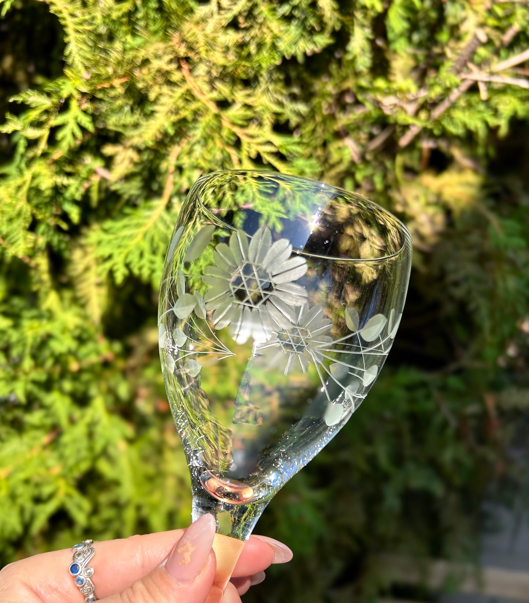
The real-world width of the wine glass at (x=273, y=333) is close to 64 millimeters.
